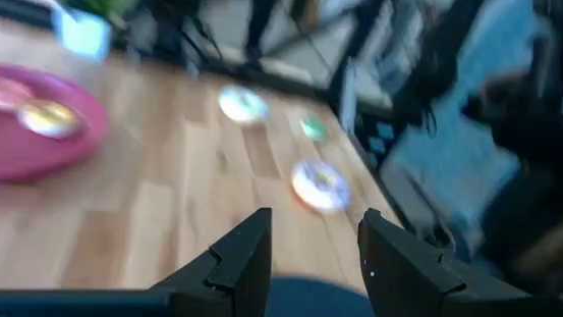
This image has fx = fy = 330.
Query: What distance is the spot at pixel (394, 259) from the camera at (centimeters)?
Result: Approx. 7.7 cm
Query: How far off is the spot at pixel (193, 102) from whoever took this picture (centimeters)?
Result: Approx. 55.9 cm
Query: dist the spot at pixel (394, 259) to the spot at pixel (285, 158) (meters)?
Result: Approx. 0.444 m
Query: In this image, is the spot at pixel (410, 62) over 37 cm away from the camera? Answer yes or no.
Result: Yes
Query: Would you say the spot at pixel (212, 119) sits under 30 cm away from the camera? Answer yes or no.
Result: No
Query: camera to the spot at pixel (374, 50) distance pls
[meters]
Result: Approx. 0.722 m
